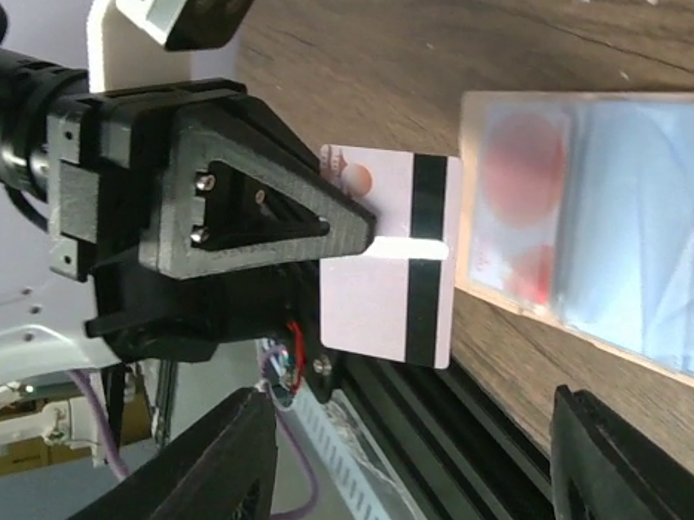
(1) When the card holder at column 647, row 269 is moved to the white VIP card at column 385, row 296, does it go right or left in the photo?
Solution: left
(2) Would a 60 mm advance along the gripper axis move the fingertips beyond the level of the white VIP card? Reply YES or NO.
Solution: NO
